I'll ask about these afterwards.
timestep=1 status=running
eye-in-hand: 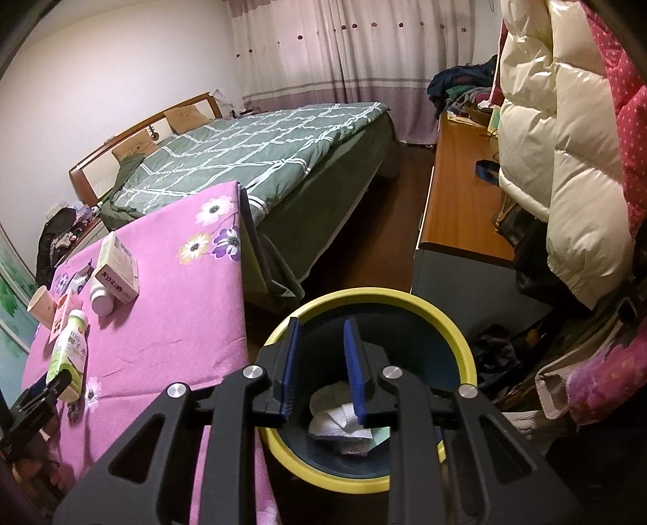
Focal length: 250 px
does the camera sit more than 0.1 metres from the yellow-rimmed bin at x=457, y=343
Yes.
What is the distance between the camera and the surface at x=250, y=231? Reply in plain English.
It's roughly 0.57 metres from the lens.
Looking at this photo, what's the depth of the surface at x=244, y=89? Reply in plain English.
Close to 2.73 metres.
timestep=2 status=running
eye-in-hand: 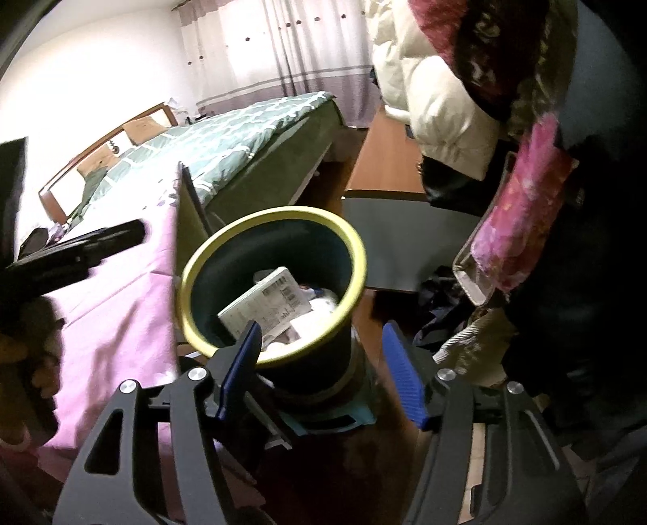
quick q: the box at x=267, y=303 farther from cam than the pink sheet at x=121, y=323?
Yes.
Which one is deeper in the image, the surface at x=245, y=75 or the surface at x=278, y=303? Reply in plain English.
The surface at x=245, y=75 is further away.
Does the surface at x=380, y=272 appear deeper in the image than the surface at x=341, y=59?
No.
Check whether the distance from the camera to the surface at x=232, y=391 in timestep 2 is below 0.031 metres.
No.
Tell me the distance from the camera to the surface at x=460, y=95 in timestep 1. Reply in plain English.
Depth: 1.32 metres.
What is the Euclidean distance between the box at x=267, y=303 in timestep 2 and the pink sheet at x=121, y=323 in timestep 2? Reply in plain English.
0.20 metres
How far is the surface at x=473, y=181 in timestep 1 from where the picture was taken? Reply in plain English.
It's roughly 0.68 metres from the lens.
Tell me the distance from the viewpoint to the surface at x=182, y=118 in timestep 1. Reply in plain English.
Somewhere near 2.02 metres.
